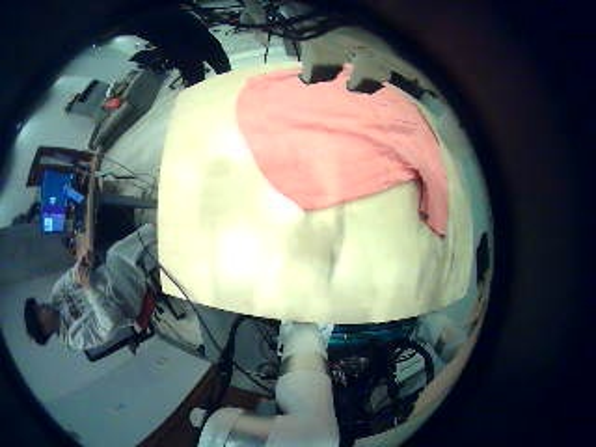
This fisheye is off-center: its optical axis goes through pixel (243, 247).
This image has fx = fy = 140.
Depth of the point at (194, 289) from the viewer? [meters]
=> 0.357
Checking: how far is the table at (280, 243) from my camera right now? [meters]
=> 0.273
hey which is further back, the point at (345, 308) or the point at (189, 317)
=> point at (189, 317)
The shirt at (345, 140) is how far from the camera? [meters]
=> 0.195
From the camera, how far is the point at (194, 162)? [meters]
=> 0.319
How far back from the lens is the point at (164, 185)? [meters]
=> 0.360
